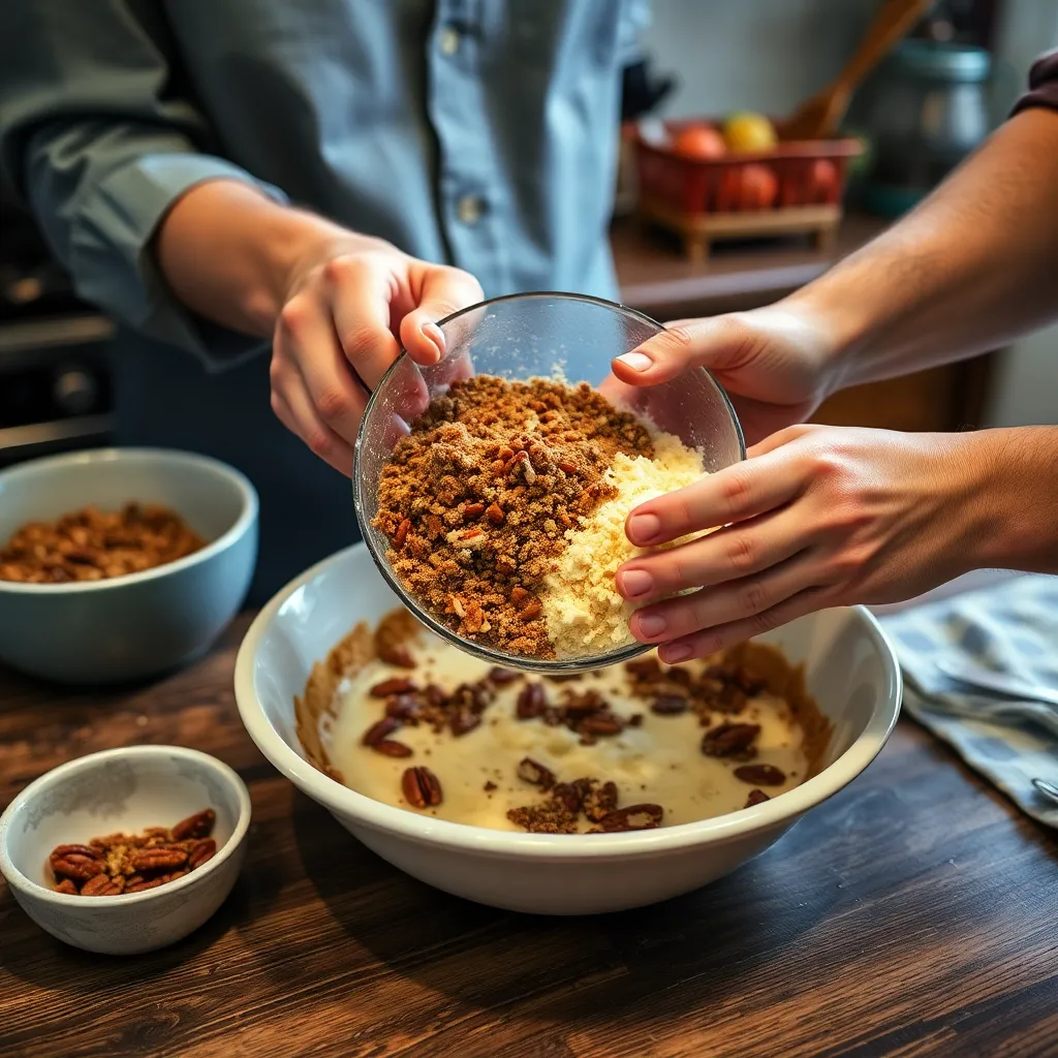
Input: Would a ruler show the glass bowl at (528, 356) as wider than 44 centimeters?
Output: no
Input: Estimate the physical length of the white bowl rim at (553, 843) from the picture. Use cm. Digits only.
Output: 25.5
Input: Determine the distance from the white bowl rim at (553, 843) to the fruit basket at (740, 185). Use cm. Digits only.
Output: 103.3
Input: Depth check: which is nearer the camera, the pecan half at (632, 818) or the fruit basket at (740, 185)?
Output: pecan half
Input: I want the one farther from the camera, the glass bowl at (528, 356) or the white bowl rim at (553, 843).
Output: glass bowl
